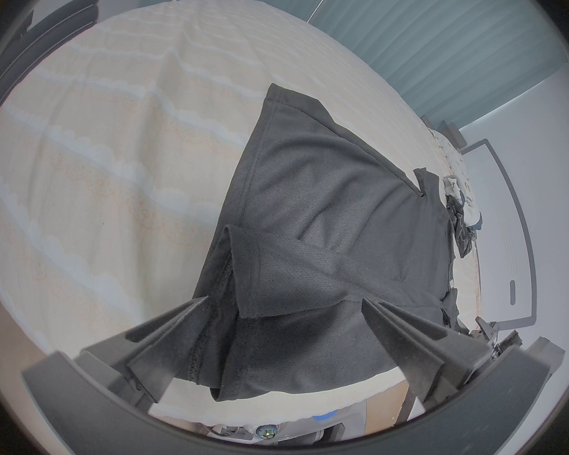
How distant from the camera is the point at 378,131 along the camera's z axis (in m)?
0.296

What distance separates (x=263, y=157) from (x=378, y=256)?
0.165m

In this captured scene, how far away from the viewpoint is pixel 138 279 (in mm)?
78

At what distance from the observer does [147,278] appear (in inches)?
3.18

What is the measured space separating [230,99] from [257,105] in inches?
1.20

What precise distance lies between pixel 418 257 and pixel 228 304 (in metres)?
0.290

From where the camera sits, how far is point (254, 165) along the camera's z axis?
0.435ft

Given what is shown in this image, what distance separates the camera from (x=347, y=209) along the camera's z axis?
0.165 m

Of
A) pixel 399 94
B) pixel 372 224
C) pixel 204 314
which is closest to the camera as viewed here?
pixel 204 314

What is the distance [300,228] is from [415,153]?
55.7 cm

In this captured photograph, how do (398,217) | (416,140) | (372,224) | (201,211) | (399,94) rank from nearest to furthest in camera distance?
(201,211)
(372,224)
(398,217)
(416,140)
(399,94)

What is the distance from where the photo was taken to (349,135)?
8.08 inches

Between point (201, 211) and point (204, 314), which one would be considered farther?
point (201, 211)

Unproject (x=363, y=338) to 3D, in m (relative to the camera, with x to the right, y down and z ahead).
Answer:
(0.079, 0.113, 0.139)

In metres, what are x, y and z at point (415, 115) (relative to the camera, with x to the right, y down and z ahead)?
(0.887, -0.751, 0.784)

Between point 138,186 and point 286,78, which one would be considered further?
point 286,78

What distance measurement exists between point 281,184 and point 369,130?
0.876 feet

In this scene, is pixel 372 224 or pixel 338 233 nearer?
pixel 338 233

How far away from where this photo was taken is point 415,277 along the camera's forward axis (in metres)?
0.213

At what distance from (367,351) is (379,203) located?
17.7 centimetres

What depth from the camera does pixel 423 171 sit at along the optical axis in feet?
1.101

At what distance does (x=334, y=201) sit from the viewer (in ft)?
0.521

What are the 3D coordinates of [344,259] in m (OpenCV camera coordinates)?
(0.055, 0.030, 0.146)
